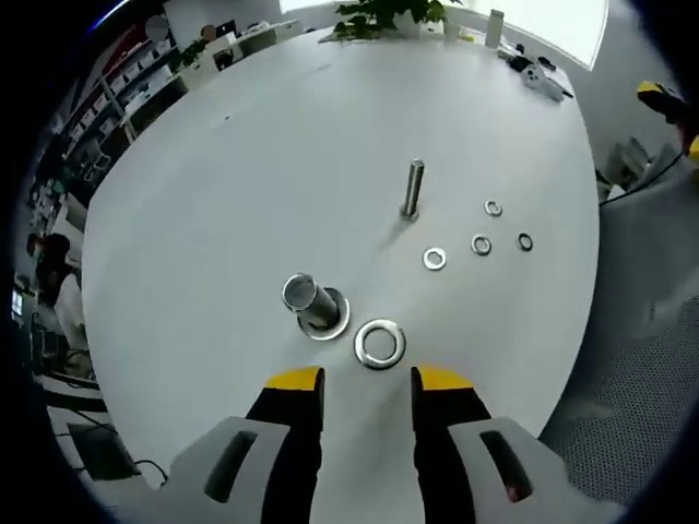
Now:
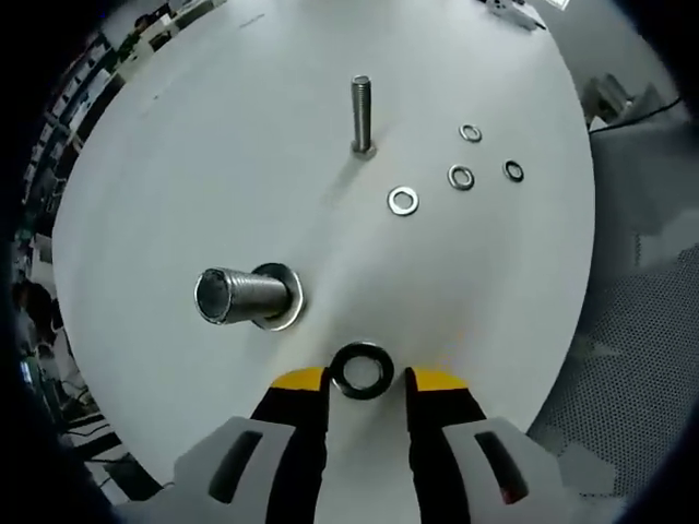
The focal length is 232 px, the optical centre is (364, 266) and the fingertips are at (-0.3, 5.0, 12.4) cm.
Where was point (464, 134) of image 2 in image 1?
[488, 209]
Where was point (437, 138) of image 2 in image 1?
[467, 210]
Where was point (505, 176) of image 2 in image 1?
[517, 246]
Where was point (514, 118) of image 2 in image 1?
[532, 195]
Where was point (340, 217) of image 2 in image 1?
[385, 264]
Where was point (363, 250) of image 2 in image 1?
[399, 292]
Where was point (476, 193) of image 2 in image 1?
[492, 259]
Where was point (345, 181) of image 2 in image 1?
[392, 237]
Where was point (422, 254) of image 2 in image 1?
[444, 302]
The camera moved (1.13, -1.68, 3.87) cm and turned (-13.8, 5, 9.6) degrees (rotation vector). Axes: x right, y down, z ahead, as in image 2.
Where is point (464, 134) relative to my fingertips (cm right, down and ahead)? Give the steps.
In image 1: (488, 209)
Lens distortion: too large to triangulate
Estimated depth ≈ 14.5 cm
Right of the camera ≈ 7.7 cm
Down from the camera ≈ -10.1 cm
Offset = (right, down, depth) - fingertips = (7.7, -10.1, 14.5) - (-0.3, 5.0, 12.4) = (8.0, -15.1, 2.1) cm
If I closed now, would that point be between the fingertips? no
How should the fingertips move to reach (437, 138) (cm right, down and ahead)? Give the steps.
In image 1: (467, 210)
Lens distortion: too large to triangulate
Estimated depth ≈ 14.5 cm
Right of the camera ≈ 5.3 cm
Down from the camera ≈ -9.4 cm
Offset = (right, down, depth) - fingertips = (5.3, -9.4, 14.5) - (-0.3, 5.0, 12.4) = (5.6, -14.4, 2.1) cm
If I closed now, would that point be between the fingertips? no
